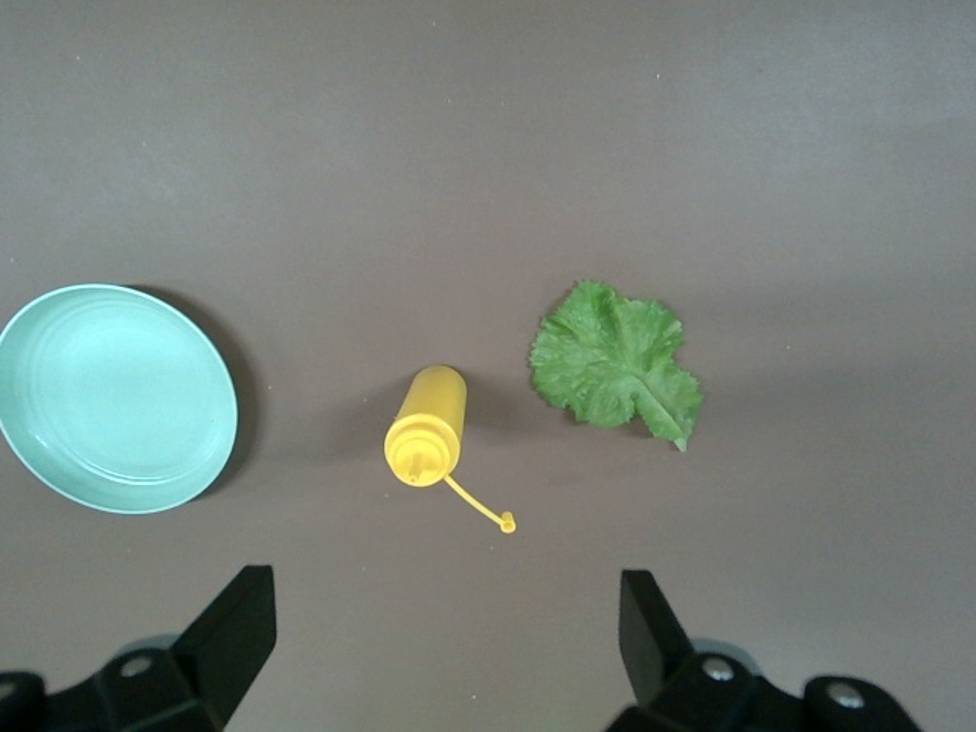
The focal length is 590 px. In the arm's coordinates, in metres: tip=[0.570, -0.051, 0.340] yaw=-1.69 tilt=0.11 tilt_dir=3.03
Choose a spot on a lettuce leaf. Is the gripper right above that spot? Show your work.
Lettuce leaf: at (601, 359)
Going straight down, the gripper lands at: (474, 347)
Error right in the image: about 0.105 m
Error up in the image: about -0.009 m
Image right, in the arm's axes = (cos(yaw), sin(yaw)) = (cos(-1.69), sin(-1.69)) = (-0.119, -0.993)
Image up, in the arm's axes = (-sin(yaw), cos(yaw)) = (0.993, -0.119)
Move = error right * image right + error up * image up = 0.105 * (-0.119, -0.993) + (-0.009) * (0.993, -0.119) = (-0.021, -0.103) m
Target = tip + move = (0.570, -0.051) + (-0.021, -0.103) = (0.549, -0.154) m
Distance to move = sqrt((-0.021)^2 + (-0.103)^2) = 0.105 m
Lined up (within 0.02 m)? 0.105 >= 0.02, so no
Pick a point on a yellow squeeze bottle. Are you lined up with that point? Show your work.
Yellow squeeze bottle: at (421, 446)
Going straight down, the gripper lands at: (474, 347)
Error right in the image: about -0.030 m
Error up in the image: about -0.031 m
Image right, in the arm's axes = (cos(yaw), sin(yaw)) = (cos(-1.69), sin(-1.69)) = (-0.119, -0.993)
Image up, in the arm's axes = (-sin(yaw), cos(yaw)) = (0.993, -0.119)
Move = error right * image right + error up * image up = -0.030 * (-0.119, -0.993) + (-0.031) * (0.993, -0.119) = (-0.027, 0.033) m
Target = tip + move = (0.570, -0.051) + (-0.027, 0.033) = (0.543, -0.018) m
Distance to move = sqrt((-0.027)^2 + 0.033^2) = 0.043 m
Lined up (within 0.02 m)? 0.043 >= 0.02, so no
